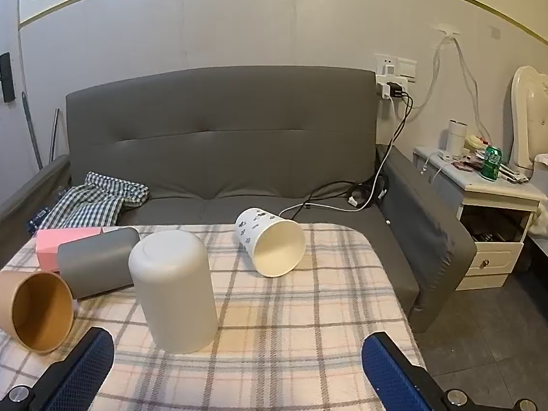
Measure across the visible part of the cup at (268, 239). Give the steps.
True span ≈ 6.6 cm
Edges: (247, 252), (297, 223)
Span in the image = √((297 - 247)² + (252 - 223)²) = 58 px
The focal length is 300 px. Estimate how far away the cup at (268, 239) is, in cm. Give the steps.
Distance = focal length × true span / span in the image = 300 × 6.6 / 58 = 34.1 cm
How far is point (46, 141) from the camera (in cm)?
110.5
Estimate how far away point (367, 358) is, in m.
0.100
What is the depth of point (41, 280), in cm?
28.1
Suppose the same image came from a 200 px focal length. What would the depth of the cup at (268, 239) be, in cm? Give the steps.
Distance = focal length × true span / span in the image = 200 × 6.6 / 58 = 22.8 cm
